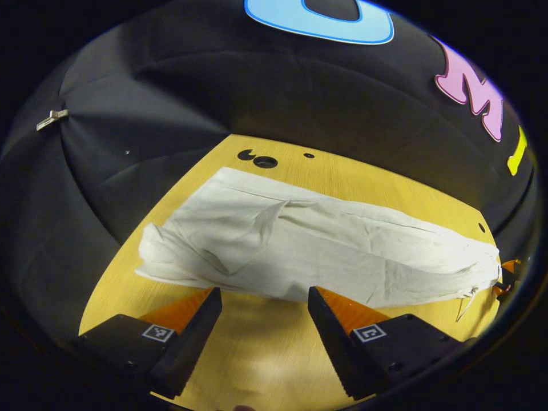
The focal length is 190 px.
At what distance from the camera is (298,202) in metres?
0.274

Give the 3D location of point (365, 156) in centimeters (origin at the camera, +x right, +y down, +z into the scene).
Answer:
(25.8, -15.7, 45.0)

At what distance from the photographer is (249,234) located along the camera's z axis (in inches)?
8.83

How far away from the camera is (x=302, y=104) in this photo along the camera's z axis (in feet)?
1.173

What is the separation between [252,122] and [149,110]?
0.291 metres

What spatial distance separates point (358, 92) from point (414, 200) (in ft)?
1.061

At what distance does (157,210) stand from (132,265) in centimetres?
11.1

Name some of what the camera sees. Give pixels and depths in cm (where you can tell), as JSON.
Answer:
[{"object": "white trousers", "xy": [311, 245], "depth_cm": 22.4}, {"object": "wooden table", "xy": [265, 354]}]

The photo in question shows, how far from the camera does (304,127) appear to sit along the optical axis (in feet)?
1.392

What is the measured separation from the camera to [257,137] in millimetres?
487

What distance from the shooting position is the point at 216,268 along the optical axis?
188 millimetres

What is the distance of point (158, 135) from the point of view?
1.304ft

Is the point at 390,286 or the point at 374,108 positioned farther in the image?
the point at 374,108

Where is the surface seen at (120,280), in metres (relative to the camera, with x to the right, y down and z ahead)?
(-0.198, 0.110, 0.154)

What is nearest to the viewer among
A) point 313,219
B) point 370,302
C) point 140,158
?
point 370,302

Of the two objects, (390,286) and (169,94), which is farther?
(169,94)

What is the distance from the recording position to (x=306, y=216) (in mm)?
259

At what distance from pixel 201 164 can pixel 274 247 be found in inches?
10.47
